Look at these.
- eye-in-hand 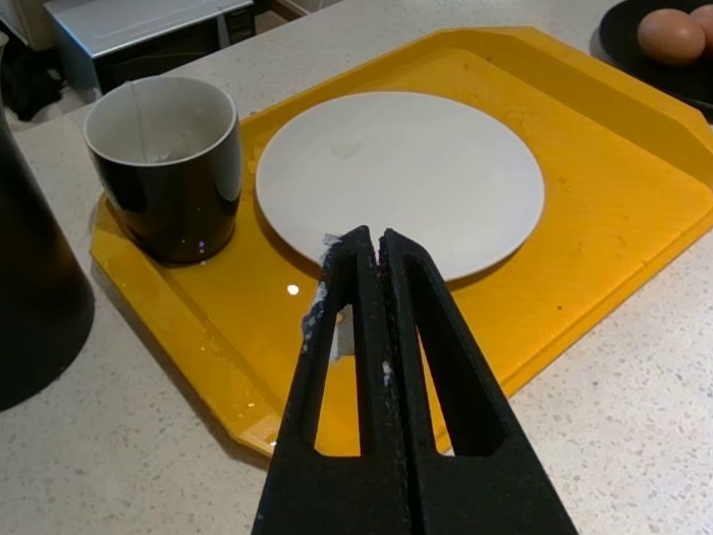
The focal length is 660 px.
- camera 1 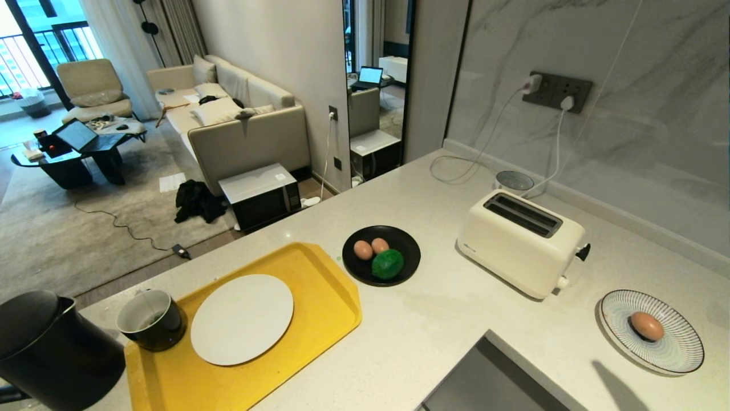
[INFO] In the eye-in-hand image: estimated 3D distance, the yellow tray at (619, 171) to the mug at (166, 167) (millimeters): 344
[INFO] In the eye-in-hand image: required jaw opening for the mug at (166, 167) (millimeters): 84
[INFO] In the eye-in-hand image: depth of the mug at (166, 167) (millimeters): 366
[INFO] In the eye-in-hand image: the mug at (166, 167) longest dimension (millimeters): 119
